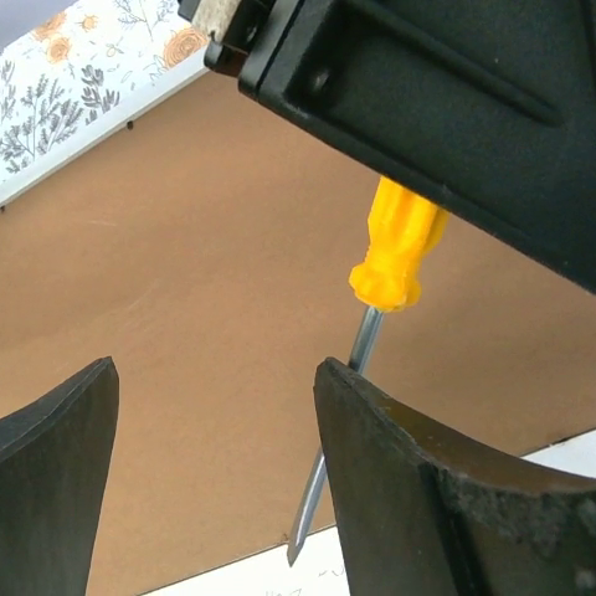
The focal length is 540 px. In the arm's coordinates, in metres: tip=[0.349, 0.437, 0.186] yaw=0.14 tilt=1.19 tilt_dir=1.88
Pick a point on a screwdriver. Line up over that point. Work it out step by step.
Screwdriver: pixel (405, 220)
Going straight down, the gripper lands at: (338, 413)
Error right in the picture ≈ 0.055 m
Error up in the picture ≈ 0.029 m
Picture right, in the arm's axes = (cos(yaw), sin(yaw)) = (cos(0.14), sin(0.14)) = (0.990, 0.140)
Picture up, in the arm's axes = (-sin(yaw), cos(yaw)) = (-0.140, 0.990)
Move = error right × picture right + error up × picture up = 0.055 × (0.990, 0.140) + 0.029 × (-0.140, 0.990) = (0.050, 0.036) m
Goal = tip + move = (0.349, 0.437) + (0.050, 0.036) = (0.399, 0.473) m
Distance to move = √(0.050² + 0.036²) = 0.062 m
Lined up before moving (within 0.02 m)? 0.062 ≥ 0.02, so no
